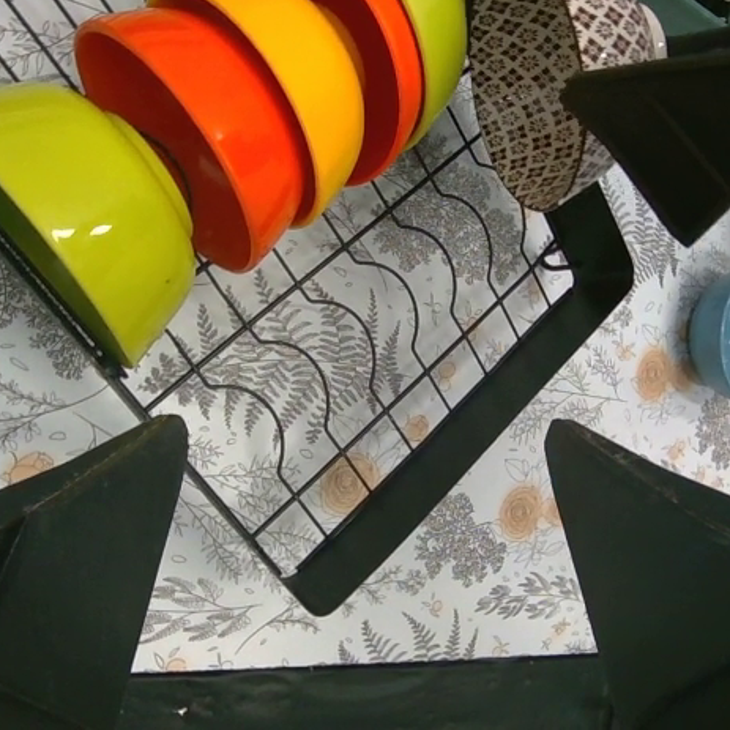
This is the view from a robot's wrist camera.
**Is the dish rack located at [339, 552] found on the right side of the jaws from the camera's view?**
No

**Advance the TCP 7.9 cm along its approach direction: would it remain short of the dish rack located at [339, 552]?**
No

